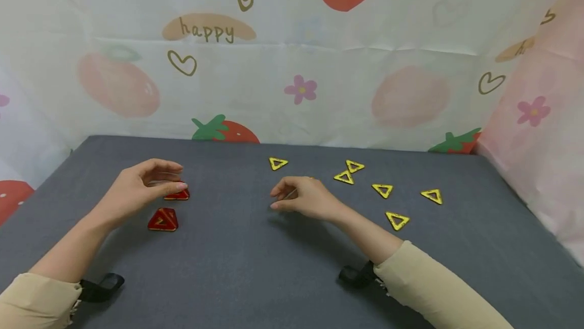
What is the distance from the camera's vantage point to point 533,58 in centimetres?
54.1

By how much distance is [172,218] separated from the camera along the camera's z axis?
456 mm

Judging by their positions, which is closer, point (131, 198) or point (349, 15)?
point (131, 198)

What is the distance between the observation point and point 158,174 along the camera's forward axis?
1.407ft

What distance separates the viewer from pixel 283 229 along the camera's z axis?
0.486 meters

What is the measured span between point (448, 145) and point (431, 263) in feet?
1.492

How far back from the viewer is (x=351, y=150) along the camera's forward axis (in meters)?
0.668

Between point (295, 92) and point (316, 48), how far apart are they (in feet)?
0.357

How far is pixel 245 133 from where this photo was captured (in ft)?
2.099

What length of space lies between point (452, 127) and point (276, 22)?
47.5 centimetres

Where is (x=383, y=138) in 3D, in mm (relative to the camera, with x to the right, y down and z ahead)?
(229, -71, 655)

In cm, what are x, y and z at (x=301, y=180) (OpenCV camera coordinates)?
(1.6, 3.0, 43.3)

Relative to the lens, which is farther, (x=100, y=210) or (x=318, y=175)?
(x=318, y=175)

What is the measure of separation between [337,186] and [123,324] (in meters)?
0.431

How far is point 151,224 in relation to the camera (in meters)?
0.453

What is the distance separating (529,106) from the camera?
1.893ft

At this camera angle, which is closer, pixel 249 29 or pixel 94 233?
pixel 94 233

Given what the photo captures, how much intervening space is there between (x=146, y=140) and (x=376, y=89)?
0.551 metres

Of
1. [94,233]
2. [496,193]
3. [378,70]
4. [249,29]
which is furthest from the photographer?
[496,193]

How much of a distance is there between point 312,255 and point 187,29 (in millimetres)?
486

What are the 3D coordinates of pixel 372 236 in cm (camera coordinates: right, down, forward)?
(11.2, 11.1, 36.2)

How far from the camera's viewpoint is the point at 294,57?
1.654 ft

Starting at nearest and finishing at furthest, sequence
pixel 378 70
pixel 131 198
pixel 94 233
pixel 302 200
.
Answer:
pixel 94 233 < pixel 131 198 < pixel 302 200 < pixel 378 70
